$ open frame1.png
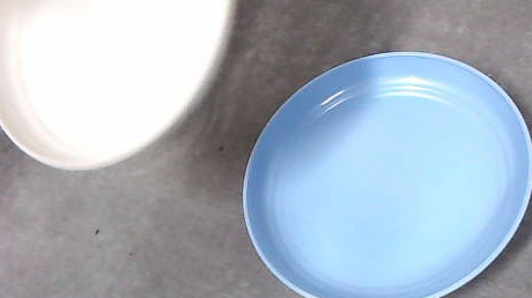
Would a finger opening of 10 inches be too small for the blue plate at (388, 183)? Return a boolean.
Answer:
False
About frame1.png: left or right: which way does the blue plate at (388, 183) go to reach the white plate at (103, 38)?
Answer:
left
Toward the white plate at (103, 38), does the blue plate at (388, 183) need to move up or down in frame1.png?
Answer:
up
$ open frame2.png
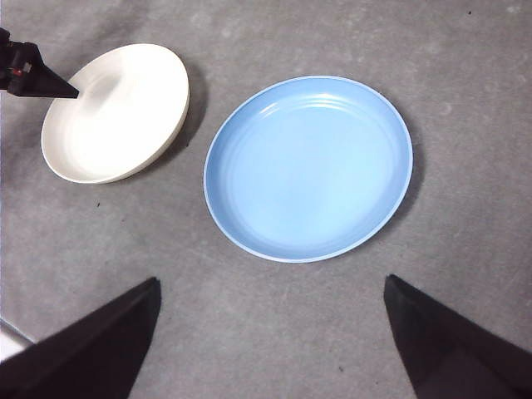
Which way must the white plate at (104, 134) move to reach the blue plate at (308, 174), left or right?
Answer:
right
